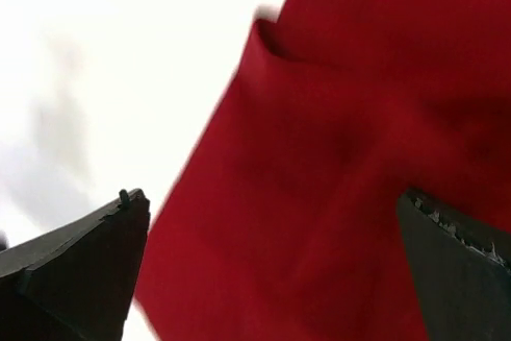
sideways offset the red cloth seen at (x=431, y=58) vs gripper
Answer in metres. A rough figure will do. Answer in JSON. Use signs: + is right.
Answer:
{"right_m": 0.06}
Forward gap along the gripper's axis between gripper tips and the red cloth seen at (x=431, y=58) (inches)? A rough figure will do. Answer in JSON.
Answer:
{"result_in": 2}
